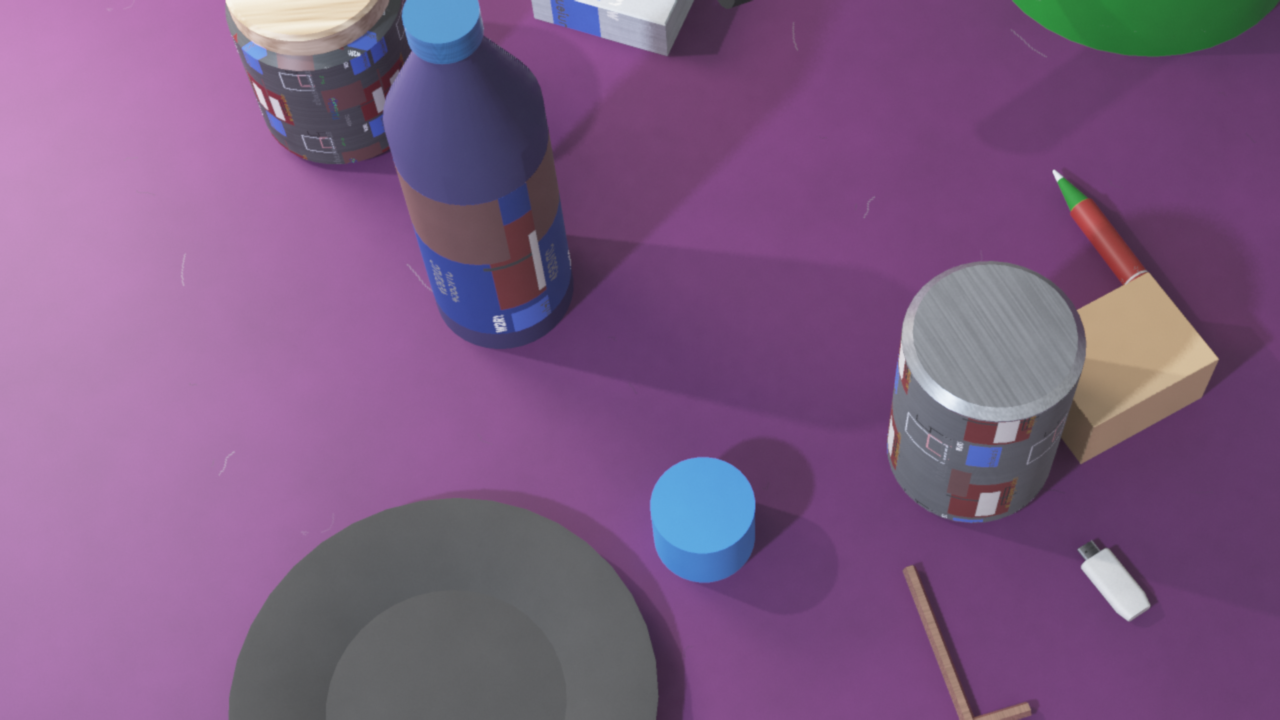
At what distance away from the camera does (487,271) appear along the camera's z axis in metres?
0.842

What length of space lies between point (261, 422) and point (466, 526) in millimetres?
118

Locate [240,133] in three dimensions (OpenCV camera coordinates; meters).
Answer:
(-0.203, -0.115, 0.973)

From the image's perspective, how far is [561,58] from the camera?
3.229 feet

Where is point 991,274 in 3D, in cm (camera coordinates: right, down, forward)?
(14.4, -3.5, 78.4)

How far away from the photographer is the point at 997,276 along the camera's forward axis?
783mm

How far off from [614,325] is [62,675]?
295 millimetres

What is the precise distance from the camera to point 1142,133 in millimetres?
943

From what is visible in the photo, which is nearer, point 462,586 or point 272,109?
point 462,586

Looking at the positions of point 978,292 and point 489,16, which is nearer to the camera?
point 978,292

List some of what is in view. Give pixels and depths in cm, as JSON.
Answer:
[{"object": "plug", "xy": [1113, 581], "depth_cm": 82.8}, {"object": "cylinder", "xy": [703, 519], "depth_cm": 82.2}]

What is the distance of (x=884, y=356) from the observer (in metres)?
0.893

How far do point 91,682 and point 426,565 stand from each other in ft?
0.508

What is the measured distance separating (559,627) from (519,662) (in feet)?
0.075

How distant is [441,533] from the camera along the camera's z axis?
0.849m

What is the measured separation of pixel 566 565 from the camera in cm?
83.8

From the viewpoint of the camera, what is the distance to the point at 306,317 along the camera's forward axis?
92.0 centimetres
